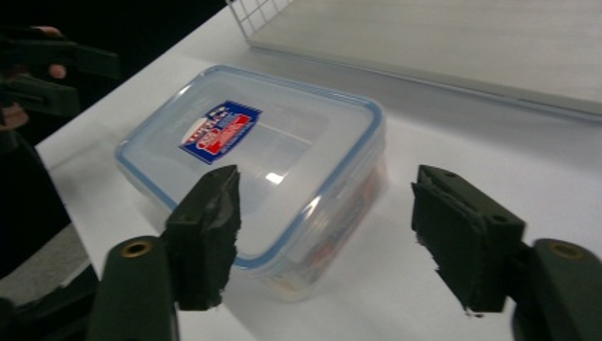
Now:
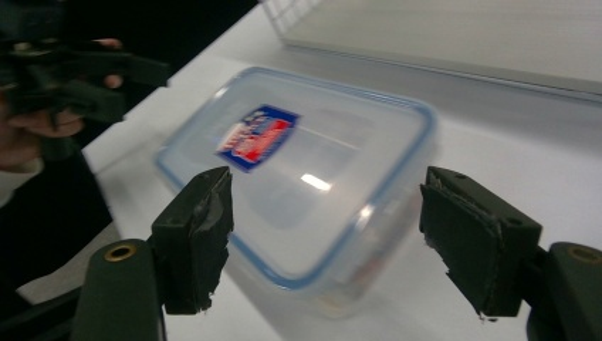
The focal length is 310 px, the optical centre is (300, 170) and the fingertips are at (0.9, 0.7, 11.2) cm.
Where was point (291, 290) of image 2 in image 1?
[249, 269]
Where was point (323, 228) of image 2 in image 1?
[278, 214]
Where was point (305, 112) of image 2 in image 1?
[266, 109]
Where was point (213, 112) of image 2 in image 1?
[177, 108]
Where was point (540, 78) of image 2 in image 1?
[480, 85]
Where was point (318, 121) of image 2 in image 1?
[276, 117]
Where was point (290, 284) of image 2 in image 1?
[247, 264]
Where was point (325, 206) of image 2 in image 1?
[280, 195]
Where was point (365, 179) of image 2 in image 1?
[318, 170]
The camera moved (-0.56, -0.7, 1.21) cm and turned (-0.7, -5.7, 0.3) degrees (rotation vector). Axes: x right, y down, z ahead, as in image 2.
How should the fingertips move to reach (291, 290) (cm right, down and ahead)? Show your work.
Match in image 1: (249, 269)
Lens distortion: small
Corrected for the turn = (249, 269) rotated by (0.7, 5.7, -0.3) degrees = (281, 264)
Shift in y = 264 − 290 = -26 px
Pixels from centre = 264 − 170 = 94 px
Depth = (focal length × move down − pixels from centre × move ahead) / shift = (310 × (-0.7) − 94 × 1.21) / (-26) = (-217 − 113.74) / (-26) = -330.74 / (-26) = 12.7 cm
Right of the camera = (x − centre x) × depth / focal length = (291 − 300) × 12.7 / 310 = -0.4 cm
Down from the camera = (y − centre y) × depth / focal length = (290 − 170) × 12.7 / 310 = 4.9 cm
From the fingertips = (right, down, depth) − fingertips = (-0.4, 4.9, 12.7) − (0.9, 0.7, 11.2) = (-1.3, 4.2, 1.5) cm
Would closing now pinch that exact spot? no
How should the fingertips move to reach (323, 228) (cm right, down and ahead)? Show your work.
Match in image 1: (278, 214)
Lens distortion: small
Corrected for the turn = (278, 214) rotated by (0.7, 5.7, -0.3) degrees = (309, 210)
Shift in y = 210 − 228 = -18 px
Pixels from centre = 210 − 170 = 40 px
Depth = (focal length × move down − pixels from centre × move ahead) / shift = (310 × (-0.7) − 40 × 1.21) / (-18) = (-217 − 48.4) / (-18) = -265.4 / (-18) = 14.7 cm
Right of the camera = (x − centre x) × depth / focal length = (323 − 300) × 14.7 / 310 = 1.1 cm
Down from the camera = (y − centre y) × depth / focal length = (228 − 170) × 14.7 / 310 = 2.8 cm
From the fingertips = (right, down, depth) − fingertips = (1.1, 2.8, 14.7) − (0.9, 0.7, 11.2) = (0.2, 2.1, 3.5) cm
Would closing now pinch that exact spot? no
